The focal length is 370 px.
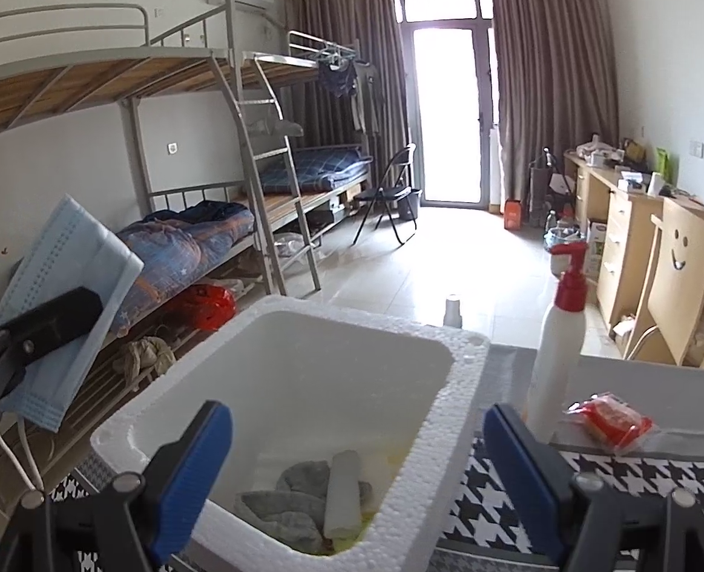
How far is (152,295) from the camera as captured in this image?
4.042ft

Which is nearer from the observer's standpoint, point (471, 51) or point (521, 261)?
point (521, 261)

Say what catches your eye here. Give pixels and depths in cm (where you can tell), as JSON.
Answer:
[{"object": "white roll", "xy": [344, 493], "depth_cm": 22.7}, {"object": "white foam box", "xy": [416, 439]}, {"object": "red packet", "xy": [613, 417], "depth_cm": 29.0}, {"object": "grey cloth", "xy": [290, 493], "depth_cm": 21.8}]

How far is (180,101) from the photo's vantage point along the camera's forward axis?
2.466m

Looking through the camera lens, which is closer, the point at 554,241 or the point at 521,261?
the point at 554,241

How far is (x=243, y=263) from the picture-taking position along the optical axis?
2.474 m

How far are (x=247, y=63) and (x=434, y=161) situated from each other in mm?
2365

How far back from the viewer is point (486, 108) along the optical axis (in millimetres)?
3236

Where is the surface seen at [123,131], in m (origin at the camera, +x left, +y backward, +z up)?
(1.577, -2.062, 1.093)

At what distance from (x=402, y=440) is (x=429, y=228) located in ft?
10.390

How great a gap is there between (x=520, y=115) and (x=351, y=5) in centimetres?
205.2

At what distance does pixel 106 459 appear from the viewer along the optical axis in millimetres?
144

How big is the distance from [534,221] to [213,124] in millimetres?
2949

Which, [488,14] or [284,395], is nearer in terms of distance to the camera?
[284,395]

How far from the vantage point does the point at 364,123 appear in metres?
3.403

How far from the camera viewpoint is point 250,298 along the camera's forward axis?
227.7cm

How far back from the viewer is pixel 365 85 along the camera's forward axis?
323.7 centimetres

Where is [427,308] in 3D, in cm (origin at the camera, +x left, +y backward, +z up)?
(-42.6, -206.3, -12.4)
